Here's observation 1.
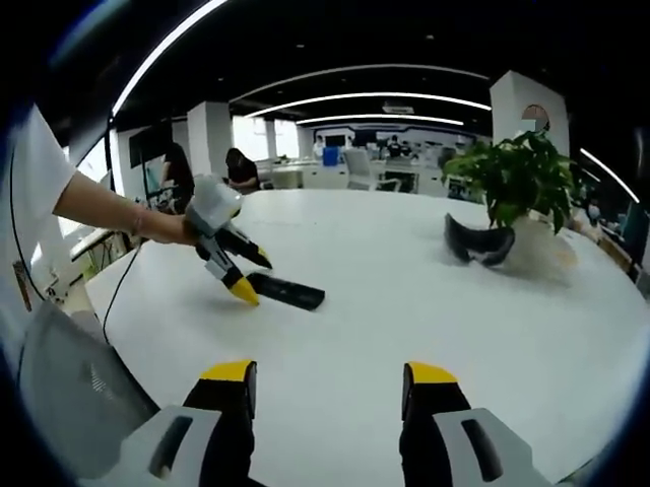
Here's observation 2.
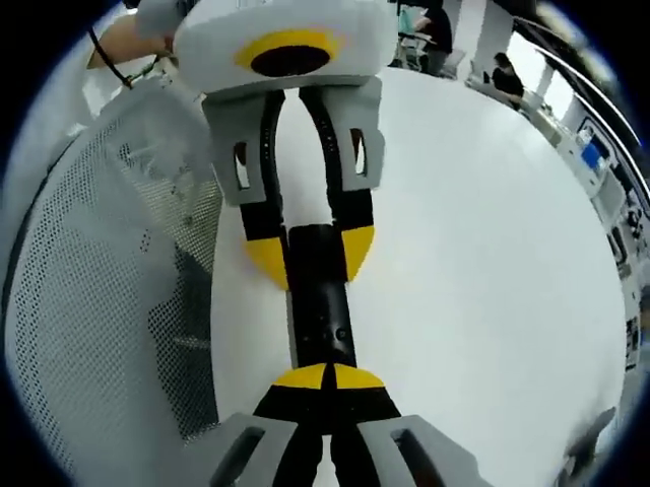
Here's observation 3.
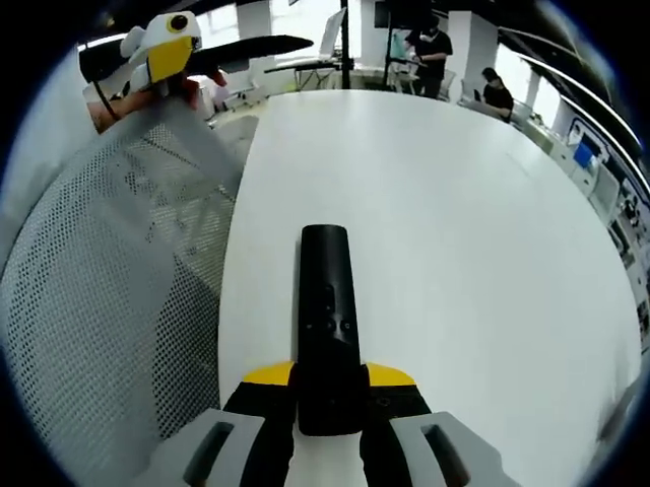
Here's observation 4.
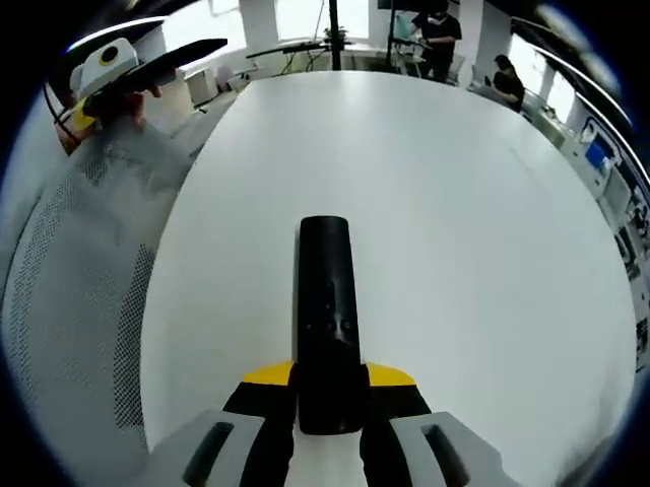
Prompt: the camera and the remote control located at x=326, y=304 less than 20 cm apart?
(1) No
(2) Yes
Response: 2

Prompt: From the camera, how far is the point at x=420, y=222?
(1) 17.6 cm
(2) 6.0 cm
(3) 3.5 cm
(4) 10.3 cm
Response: 1

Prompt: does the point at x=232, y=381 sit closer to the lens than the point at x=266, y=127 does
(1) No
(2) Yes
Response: 2

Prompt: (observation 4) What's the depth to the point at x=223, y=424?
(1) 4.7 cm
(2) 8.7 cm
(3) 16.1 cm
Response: 1

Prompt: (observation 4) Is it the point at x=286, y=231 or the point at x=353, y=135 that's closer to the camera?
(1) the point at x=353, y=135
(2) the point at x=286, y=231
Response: 2

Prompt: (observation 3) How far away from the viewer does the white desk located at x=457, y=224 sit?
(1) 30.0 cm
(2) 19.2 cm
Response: 2

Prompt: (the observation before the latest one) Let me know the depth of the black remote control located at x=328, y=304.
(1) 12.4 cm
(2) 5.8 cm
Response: 1

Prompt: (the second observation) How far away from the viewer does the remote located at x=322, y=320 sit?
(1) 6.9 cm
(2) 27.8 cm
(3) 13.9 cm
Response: 3

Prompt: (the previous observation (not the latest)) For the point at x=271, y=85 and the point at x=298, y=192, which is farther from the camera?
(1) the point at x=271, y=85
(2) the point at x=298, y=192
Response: 1

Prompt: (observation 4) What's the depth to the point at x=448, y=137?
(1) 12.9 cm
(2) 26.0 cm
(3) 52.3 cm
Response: 2

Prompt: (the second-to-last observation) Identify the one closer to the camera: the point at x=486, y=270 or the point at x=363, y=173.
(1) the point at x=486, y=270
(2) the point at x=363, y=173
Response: 1

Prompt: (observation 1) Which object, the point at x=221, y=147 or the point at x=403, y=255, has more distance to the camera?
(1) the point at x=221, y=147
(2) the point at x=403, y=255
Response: 1

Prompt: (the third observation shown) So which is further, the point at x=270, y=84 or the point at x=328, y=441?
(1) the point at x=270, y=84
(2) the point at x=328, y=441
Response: 1

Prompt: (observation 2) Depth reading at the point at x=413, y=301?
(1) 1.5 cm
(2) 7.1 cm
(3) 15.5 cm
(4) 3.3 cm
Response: 3

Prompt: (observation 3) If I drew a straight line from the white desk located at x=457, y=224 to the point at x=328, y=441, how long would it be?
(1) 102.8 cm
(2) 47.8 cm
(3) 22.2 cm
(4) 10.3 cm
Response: 3

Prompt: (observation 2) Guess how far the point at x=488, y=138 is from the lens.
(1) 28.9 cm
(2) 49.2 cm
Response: 1

